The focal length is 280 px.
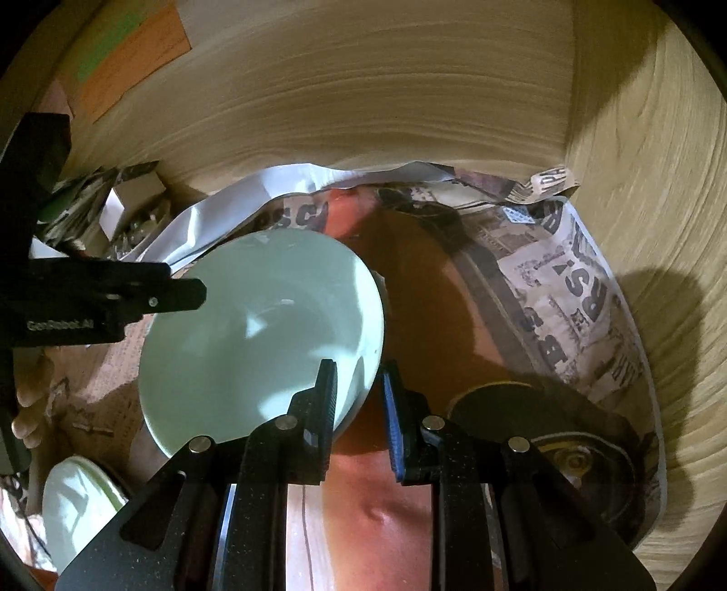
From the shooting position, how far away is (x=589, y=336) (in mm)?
134

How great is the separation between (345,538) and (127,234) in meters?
0.344

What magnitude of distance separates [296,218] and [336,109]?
119mm

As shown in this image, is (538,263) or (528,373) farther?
(538,263)

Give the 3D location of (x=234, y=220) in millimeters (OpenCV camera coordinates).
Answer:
(-121, -81, 254)

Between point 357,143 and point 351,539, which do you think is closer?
point 351,539

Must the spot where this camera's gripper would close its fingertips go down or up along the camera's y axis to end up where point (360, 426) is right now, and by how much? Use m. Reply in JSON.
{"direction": "down", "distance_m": 0.028}

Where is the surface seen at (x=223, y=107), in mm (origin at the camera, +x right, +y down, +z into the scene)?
(-122, -179, 192)

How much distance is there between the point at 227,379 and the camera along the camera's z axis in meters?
0.160

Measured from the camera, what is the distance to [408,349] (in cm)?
15.7

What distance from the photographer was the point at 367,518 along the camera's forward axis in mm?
102

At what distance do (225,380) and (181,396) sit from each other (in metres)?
0.032

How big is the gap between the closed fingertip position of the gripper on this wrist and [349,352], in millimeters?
25

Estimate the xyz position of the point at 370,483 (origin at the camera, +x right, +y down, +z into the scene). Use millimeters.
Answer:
(7, 88, 115)

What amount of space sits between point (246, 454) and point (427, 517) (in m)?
0.092

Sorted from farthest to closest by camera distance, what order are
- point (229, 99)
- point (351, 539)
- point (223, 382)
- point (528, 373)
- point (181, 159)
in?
point (181, 159)
point (229, 99)
point (223, 382)
point (528, 373)
point (351, 539)

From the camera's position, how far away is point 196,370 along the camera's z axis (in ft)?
0.509

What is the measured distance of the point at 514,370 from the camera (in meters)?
0.134

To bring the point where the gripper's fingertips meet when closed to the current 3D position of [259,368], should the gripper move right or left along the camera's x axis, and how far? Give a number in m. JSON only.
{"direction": "left", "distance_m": 0.061}

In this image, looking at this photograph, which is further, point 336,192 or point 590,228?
point 336,192

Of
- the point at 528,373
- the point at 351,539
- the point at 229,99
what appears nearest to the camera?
the point at 351,539

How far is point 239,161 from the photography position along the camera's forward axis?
9.55 inches

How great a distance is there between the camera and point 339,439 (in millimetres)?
132

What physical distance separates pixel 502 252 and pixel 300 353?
0.532 feet

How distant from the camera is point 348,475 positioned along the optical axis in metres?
0.120

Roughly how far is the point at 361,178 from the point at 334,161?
3.0 cm

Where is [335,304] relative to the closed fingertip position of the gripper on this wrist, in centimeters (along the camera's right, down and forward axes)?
(-1.3, -3.5, 3.5)
